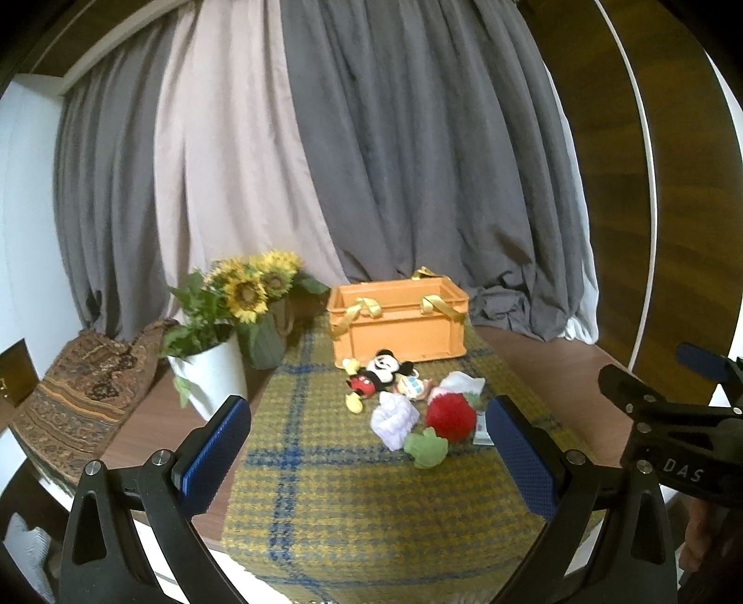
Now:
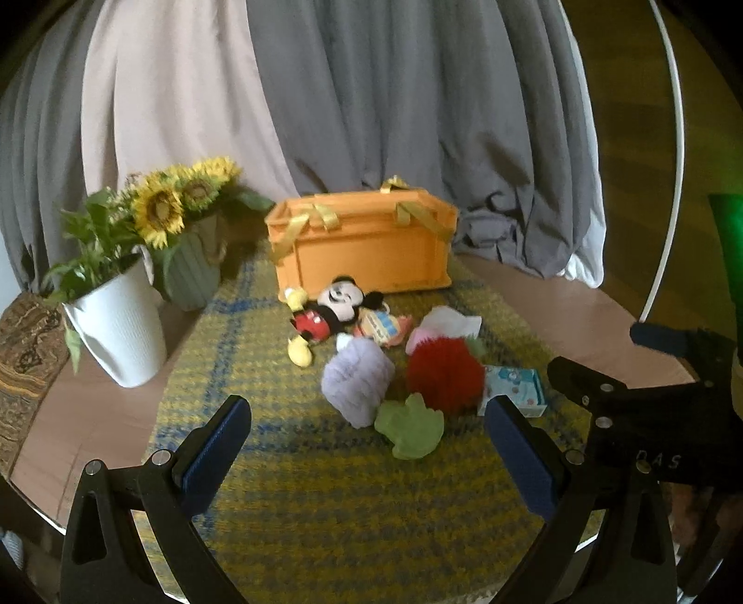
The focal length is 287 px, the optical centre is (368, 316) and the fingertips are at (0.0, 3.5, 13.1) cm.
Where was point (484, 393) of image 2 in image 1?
[477, 430]
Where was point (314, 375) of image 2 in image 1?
[364, 418]
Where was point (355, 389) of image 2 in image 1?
[392, 424]
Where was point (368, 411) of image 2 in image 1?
[400, 439]
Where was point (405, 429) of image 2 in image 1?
[422, 449]
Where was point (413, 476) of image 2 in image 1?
[426, 478]
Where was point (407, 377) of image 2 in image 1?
[426, 419]
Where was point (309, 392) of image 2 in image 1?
[361, 429]
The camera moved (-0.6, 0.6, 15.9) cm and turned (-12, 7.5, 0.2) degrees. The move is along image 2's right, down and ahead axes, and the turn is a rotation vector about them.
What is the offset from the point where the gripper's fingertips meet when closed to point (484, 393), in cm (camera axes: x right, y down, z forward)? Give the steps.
In image 1: (477, 430)
Lens distortion: too large to triangulate
Estimated depth ≈ 24.9 cm
Right of the camera ≈ 11.0 cm
Down from the camera ≈ 7.4 cm
Offset = (right, down, depth) - fingertips = (11.0, 7.4, 24.9) - (0.0, 3.5, 13.1) = (11.0, 3.9, 11.8) cm
Is that point where the fingertips would close? no
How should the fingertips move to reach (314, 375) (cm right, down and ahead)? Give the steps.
In image 1: (364, 418)
Lens distortion: too large to triangulate
Estimated depth ≈ 31.5 cm
Right of the camera ≈ -6.1 cm
Down from the camera ≈ 6.7 cm
Offset = (right, down, depth) - fingertips = (-6.1, 6.7, 31.5) - (0.0, 3.5, 13.1) = (-6.1, 3.2, 18.4) cm
Is that point where the fingertips would close? no
